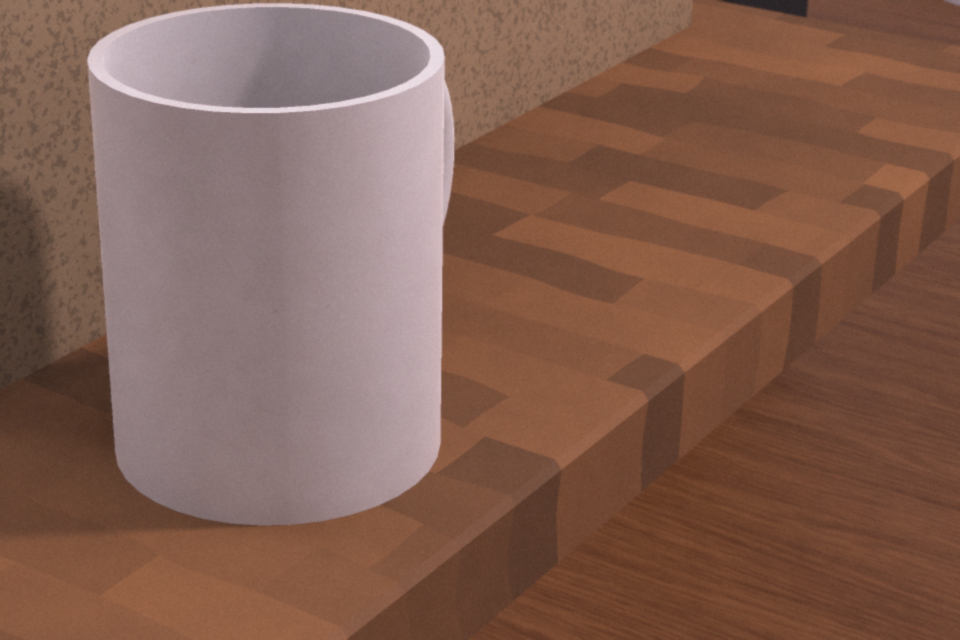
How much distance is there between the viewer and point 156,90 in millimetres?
451

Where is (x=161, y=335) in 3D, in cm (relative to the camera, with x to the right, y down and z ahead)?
(-6.8, 0.3, 41.9)

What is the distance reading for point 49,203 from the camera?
0.49 meters

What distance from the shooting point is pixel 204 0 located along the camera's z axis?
51.7cm

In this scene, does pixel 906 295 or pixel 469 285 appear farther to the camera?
pixel 906 295

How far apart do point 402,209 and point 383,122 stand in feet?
0.07

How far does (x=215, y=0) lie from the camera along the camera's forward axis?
521 mm

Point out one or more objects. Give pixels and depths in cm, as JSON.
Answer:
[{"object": "mug", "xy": [272, 256], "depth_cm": 40.4}]

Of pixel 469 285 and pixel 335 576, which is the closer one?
pixel 335 576

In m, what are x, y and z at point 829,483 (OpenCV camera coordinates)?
(0.398, 0.186, 2.223)

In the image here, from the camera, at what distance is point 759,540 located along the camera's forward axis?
2.11 m

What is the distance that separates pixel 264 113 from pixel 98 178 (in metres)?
0.05

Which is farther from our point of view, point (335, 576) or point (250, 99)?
point (250, 99)

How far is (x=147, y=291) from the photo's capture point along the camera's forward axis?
1.366 feet

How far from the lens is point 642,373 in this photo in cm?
50.2

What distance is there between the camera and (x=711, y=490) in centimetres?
220.4

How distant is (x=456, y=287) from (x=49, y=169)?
0.12 metres
